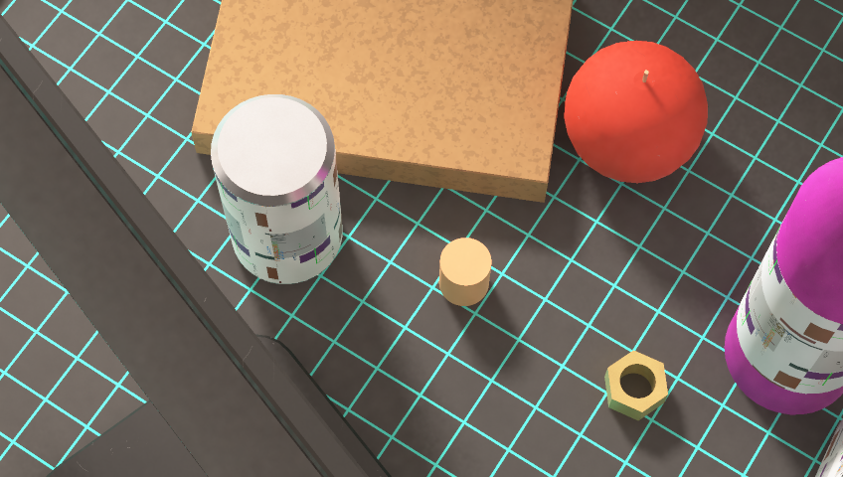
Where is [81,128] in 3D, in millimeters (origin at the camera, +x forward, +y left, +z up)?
(467, 95, 31)

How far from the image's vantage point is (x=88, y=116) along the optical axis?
103.3 cm

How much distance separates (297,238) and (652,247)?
21.9cm

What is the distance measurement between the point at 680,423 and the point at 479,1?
285mm

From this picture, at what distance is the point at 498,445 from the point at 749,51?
30.3 centimetres

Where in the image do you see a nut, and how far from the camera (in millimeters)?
[643,369], 961 millimeters

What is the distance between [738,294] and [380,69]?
25.2cm

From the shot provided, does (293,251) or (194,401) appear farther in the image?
(293,251)

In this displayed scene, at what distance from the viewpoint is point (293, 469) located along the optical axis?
48.2cm

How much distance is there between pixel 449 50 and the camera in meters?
1.02

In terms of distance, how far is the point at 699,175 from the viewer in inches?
40.16

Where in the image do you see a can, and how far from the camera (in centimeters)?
(278, 187), 88.1 centimeters

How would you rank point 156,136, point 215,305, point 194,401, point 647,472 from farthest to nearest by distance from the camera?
point 156,136
point 647,472
point 194,401
point 215,305

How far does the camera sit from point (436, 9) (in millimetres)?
1030

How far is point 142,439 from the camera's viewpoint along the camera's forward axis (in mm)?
943

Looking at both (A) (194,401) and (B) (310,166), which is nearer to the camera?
(A) (194,401)

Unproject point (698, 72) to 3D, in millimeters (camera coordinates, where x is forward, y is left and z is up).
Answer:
(1048, -173, 104)

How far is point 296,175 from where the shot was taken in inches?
34.79

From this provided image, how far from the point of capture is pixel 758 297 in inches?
34.77
